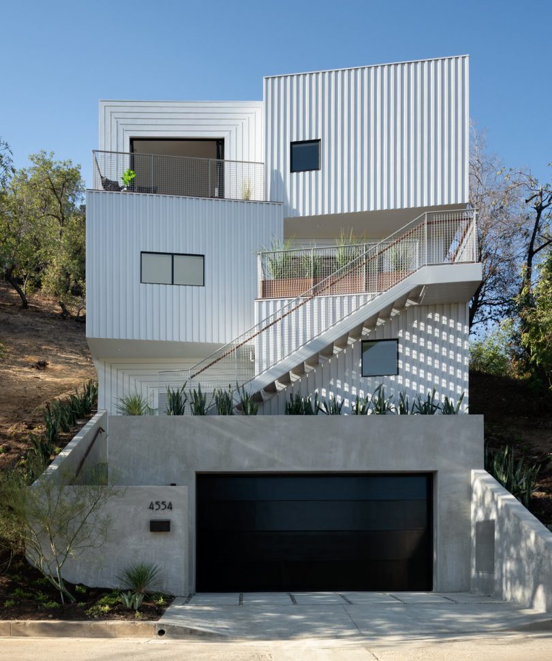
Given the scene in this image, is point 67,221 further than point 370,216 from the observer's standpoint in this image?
Yes

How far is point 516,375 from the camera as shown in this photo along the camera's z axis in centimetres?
2820

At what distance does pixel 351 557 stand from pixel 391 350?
5.36 metres

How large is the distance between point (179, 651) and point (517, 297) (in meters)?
16.8

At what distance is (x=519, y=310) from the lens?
2452cm

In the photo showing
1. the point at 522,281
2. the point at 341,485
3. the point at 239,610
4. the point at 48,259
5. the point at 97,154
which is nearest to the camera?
the point at 239,610

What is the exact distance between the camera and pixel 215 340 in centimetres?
2038

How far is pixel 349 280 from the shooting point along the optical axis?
18.5 m

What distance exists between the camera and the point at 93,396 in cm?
2289

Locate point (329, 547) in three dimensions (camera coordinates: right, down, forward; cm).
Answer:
(117, 474, 1639)

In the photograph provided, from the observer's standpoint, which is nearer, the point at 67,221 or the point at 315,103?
the point at 315,103

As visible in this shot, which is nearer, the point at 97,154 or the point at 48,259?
the point at 97,154

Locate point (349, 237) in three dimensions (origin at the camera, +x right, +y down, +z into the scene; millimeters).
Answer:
(2154, -2735, 22078)

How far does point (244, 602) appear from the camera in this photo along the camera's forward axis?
14.2m

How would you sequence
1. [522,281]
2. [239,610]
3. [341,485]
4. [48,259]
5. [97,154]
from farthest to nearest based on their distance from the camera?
1. [48,259]
2. [522,281]
3. [97,154]
4. [341,485]
5. [239,610]

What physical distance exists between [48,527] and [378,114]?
14.2 metres

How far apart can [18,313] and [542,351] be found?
85.3 ft

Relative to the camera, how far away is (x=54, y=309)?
3956 centimetres

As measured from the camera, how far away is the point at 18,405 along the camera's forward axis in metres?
23.2

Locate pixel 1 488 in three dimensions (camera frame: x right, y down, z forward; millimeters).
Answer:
(-4837, 2794, 13242)

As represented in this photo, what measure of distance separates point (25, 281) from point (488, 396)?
83.2 ft

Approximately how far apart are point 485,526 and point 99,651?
8.32m

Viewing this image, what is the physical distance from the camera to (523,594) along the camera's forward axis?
1327cm
